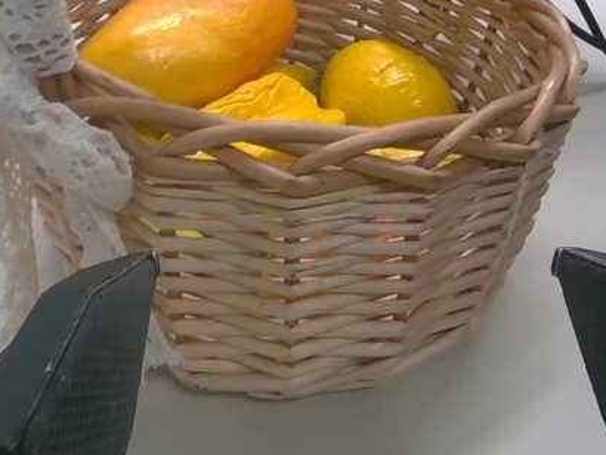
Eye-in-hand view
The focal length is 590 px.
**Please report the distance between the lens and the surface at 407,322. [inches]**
About 7.3 in from the camera.

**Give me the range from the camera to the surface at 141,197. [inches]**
Depth: 5.7 in.

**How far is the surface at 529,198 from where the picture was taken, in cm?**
About 19.2 cm from the camera.

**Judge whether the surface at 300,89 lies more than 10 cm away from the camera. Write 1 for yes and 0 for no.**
1

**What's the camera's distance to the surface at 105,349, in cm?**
Close to 7.5 cm.

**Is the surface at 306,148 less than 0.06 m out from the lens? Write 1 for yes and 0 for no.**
0

